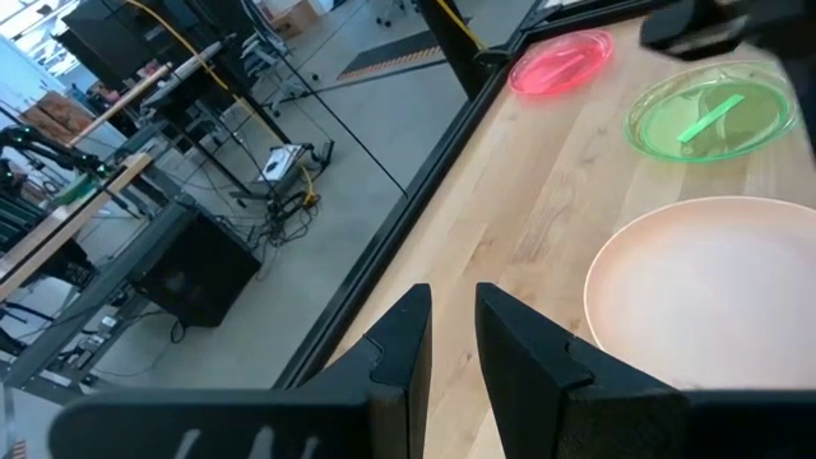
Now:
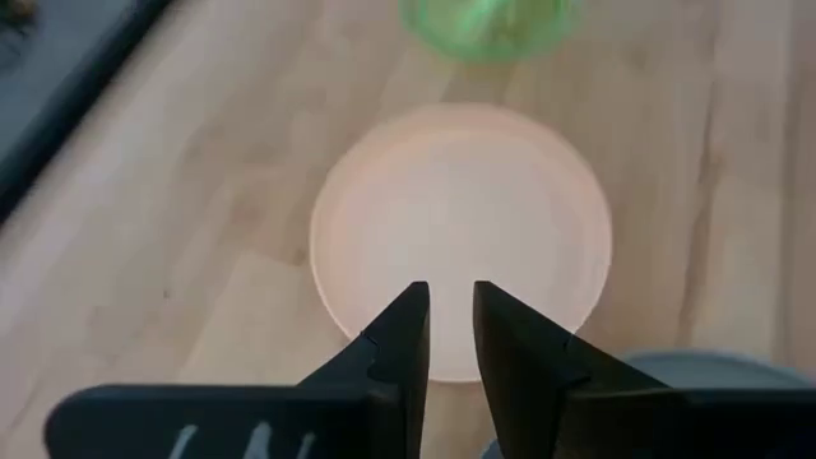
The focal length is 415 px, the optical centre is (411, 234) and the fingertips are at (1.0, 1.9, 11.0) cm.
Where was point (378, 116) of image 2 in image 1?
[623, 218]
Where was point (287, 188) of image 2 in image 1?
[553, 277]
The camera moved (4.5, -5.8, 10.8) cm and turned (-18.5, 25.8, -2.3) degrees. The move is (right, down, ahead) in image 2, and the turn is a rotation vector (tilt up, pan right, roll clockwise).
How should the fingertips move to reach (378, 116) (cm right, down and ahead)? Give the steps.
Same point in image 1: (623, 218)
Lens distortion: small
Corrected for the turn = (623, 218) rotated by (18.5, -25.8, 2.3) degrees = (428, 90)
Parallax in x = 428 - 378 = 50 px
Pixels from centre = 428 - 411 = 17 px
Depth = (focal length · move right - pixels from centre · move ahead) / parallax = (415 · 4.5 - 17 · 10.8) / 50 = (1867.5 - 183.6) / 50 = 1683.9 / 50 = 33.7 cm
Right of the camera = (x - centre x) · depth / focal length = (378 - 411) · 33.7 / 415 = -2.7 cm
Down from the camera = (y - centre y) · depth / focal length = (116 - 234) · 33.7 / 415 = -9.6 cm
Offset = (right, down, depth) - fingertips = (-2.7, -9.6, 33.7) - (1.0, 1.9, 11.0) = (-3.7, -11.5, 22.7) cm
Between the fingers? no
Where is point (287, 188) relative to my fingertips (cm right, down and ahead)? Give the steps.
Same point in image 1: (553, 277)
Lens distortion: small
Corrected for the turn = (553, 277) rotated by (18.5, -25.8, 2.3) degrees = (361, 142)
Parallax in x = 361 - 287 = 74 px
Pixels from centre = 361 - 411 = -50 px
Depth = (focal length · move right - pixels from centre · move ahead) / parallax = (415 · 4.5 - (-50) · 10.8) / 74 = (1867.5 - (-540)) / 74 = 2407.5 / 74 = 32.5 cm
Right of the camera = (x - centre x) · depth / focal length = (287 - 411) · 32.5 / 415 = -9.7 cm
Down from the camera = (y - centre y) · depth / focal length = (188 - 234) · 32.5 / 415 = -3.6 cm
Offset = (right, down, depth) - fingertips = (-9.7, -3.6, 32.5) - (1.0, 1.9, 11.0) = (-10.7, -5.5, 21.5) cm
Between the fingers? no
